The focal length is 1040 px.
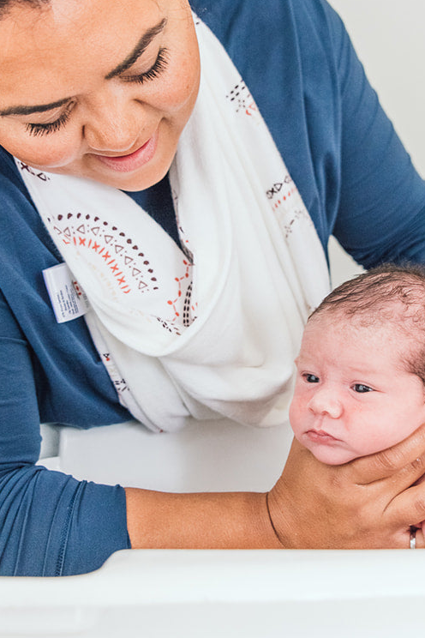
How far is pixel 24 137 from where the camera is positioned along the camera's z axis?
29.6 inches

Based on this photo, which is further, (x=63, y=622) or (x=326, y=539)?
(x=326, y=539)

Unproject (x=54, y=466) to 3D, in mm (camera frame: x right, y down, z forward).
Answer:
(-165, 154, 1101)

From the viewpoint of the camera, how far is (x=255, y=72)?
1035mm

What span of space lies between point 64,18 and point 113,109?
78 millimetres

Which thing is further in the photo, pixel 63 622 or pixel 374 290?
pixel 374 290

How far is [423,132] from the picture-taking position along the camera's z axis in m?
1.56

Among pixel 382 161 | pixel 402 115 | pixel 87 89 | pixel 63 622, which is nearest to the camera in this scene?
pixel 63 622

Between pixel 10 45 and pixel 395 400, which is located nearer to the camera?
pixel 10 45

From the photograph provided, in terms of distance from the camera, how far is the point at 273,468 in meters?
1.17

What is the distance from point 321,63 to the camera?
3.42 feet

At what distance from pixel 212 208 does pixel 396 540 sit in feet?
1.17

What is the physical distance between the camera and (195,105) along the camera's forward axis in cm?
97

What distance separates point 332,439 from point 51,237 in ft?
1.04

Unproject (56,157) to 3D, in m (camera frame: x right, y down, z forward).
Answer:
(-0.11, -0.12, 0.76)

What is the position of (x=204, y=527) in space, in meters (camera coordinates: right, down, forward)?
(-0.01, 0.17, 0.84)

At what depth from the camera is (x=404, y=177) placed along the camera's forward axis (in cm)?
113

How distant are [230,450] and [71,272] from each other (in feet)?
1.03

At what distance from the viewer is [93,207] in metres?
0.94

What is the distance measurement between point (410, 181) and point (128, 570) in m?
0.67

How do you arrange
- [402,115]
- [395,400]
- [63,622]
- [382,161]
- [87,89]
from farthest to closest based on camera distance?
[402,115], [382,161], [395,400], [87,89], [63,622]

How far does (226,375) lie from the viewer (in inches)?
41.2

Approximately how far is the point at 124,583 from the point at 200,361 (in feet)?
1.48
